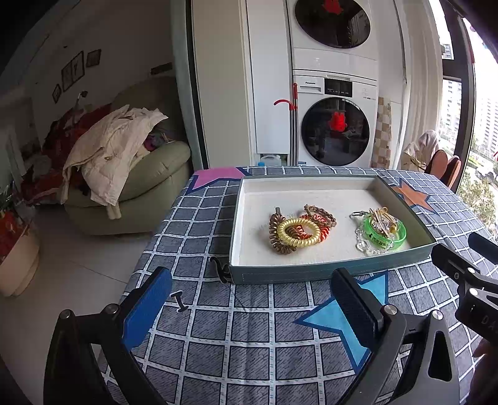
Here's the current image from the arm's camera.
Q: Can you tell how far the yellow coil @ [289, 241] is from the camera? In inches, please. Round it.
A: About 9 inches from the camera.
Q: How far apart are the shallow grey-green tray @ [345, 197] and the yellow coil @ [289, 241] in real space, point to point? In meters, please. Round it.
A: Just about 0.18 meters.
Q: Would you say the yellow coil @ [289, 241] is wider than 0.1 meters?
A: no
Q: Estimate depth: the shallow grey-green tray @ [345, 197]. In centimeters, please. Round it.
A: Around 34 centimeters.
